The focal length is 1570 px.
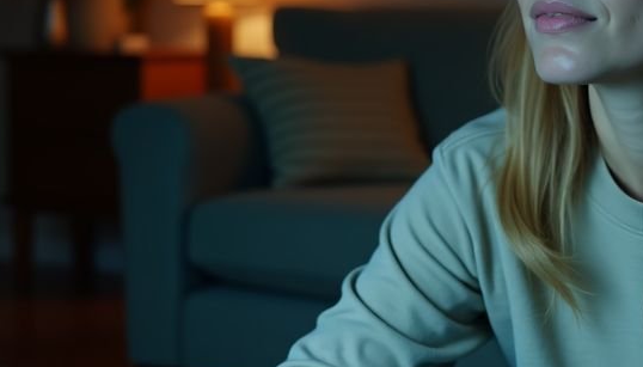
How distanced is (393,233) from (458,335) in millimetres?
107

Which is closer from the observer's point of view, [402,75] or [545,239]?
[545,239]

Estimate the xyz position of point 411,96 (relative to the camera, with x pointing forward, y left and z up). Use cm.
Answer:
(381, -22, 21)

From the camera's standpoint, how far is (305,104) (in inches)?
142

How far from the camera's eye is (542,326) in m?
1.36

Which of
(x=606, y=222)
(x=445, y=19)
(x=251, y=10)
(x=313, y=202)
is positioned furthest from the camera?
(x=251, y=10)

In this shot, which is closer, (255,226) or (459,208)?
(459,208)

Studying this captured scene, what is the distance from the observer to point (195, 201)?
3371 millimetres

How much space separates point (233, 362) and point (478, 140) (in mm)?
1918

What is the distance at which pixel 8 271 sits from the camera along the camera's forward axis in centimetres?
555

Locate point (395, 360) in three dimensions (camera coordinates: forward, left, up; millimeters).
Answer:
(1343, -63, -150)

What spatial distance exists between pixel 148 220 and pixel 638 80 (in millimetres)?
2187

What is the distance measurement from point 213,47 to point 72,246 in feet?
3.80

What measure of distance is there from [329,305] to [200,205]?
0.38 metres

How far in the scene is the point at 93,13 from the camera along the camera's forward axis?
5048 mm

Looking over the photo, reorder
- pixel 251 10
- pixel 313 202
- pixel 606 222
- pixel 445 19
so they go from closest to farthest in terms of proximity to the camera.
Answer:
pixel 606 222, pixel 313 202, pixel 445 19, pixel 251 10

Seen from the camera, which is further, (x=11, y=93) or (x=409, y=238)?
(x=11, y=93)

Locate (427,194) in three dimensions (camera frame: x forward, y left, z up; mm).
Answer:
(1406, -95, -10)

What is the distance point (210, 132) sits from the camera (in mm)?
3423

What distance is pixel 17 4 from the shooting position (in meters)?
5.76

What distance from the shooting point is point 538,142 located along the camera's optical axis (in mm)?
1374

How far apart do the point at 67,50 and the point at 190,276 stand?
1.79m

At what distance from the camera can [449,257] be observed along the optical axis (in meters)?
1.39
